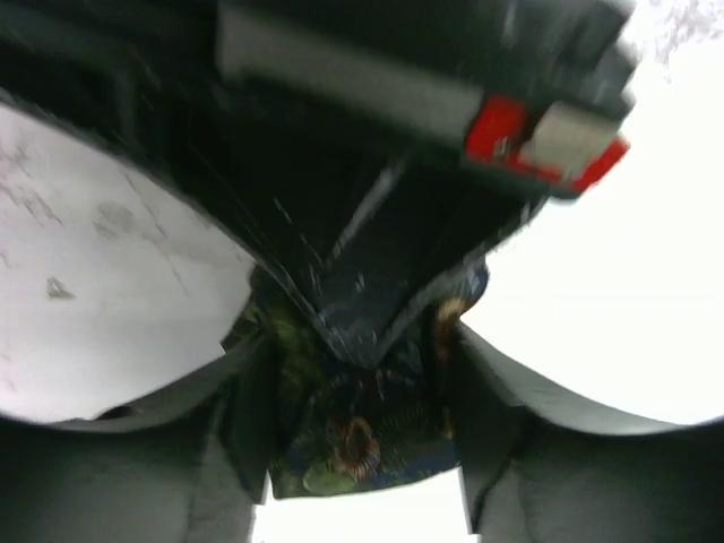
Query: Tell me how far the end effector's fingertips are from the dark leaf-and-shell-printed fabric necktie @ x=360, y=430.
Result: 34 mm
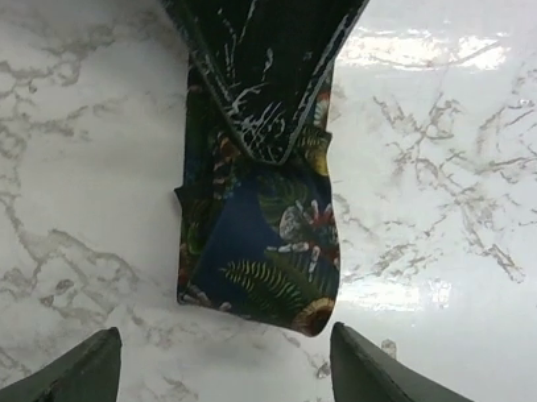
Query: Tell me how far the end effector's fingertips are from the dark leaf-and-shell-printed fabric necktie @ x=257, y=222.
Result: 36 mm
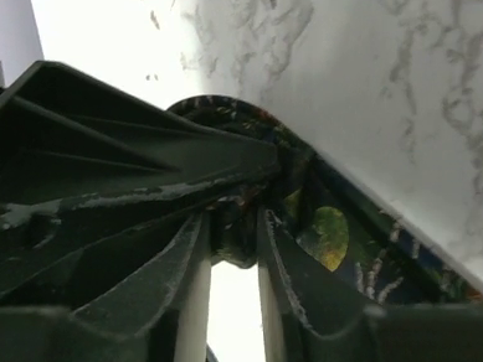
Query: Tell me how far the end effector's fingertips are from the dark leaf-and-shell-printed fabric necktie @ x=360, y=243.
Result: 38 mm
